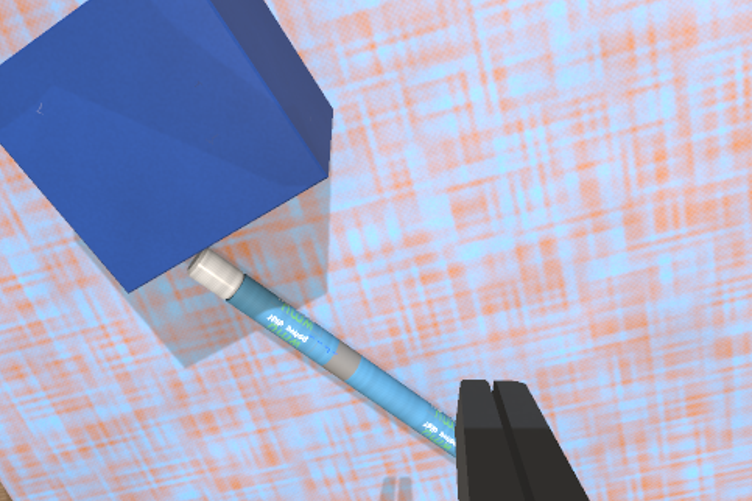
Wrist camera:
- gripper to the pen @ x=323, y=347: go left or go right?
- Left, no doubt.
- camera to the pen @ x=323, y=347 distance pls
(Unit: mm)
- The camera is 209 mm from the pen @ x=323, y=347.
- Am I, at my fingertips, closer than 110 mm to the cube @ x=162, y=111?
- Yes
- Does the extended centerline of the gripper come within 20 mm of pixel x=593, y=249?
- No
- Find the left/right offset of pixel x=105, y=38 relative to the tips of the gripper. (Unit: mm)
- I'd say 65 mm to the left.
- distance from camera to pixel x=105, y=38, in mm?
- Roughly 129 mm from the viewpoint.
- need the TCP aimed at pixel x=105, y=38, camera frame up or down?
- Up, in its own frame.
